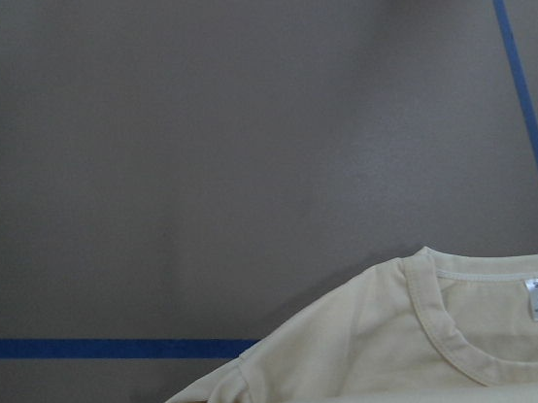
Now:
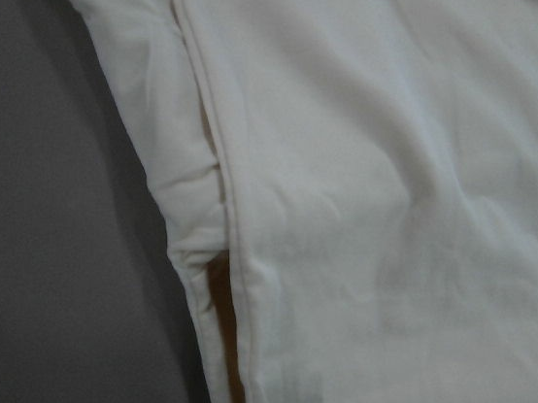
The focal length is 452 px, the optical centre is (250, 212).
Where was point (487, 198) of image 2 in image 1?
out of view
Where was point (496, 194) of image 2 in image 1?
out of view
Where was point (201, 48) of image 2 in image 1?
out of view
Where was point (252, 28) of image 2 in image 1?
out of view
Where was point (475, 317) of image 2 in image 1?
out of view
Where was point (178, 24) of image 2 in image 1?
out of view
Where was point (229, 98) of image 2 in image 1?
out of view
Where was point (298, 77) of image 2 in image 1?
out of view
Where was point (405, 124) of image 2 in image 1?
out of view
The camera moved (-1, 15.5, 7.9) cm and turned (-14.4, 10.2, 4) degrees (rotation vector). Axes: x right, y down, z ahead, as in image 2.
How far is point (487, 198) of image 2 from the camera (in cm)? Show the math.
Same point in image 1: out of view, so can't triangulate
Depth by eye ≈ 18.7 cm
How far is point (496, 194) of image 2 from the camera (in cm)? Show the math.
Same point in image 1: out of view, so can't triangulate
Depth by eye ≈ 18.9 cm
